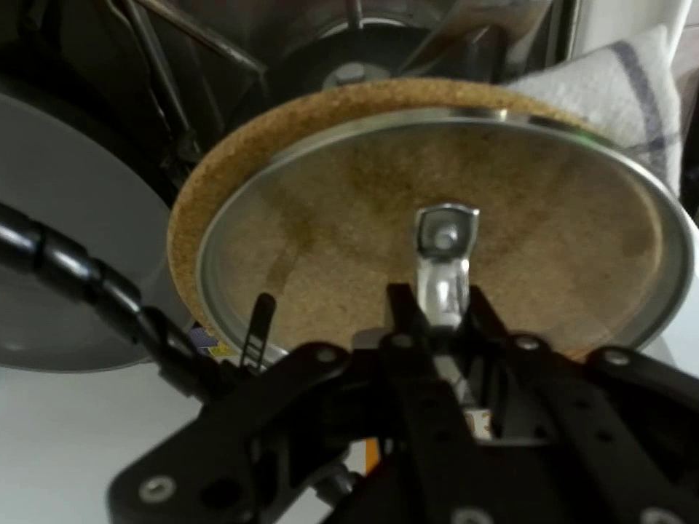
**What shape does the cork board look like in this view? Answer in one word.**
Oval

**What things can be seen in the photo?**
There is a glass lid with a metal handle, a cork board, a grey pan, a striped cloth, and a black gripper.

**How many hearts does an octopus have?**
An octopus has three hearts.

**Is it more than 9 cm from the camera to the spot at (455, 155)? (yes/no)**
yes

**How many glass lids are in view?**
There is one glass lid.

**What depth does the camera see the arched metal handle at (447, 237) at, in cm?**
15.2

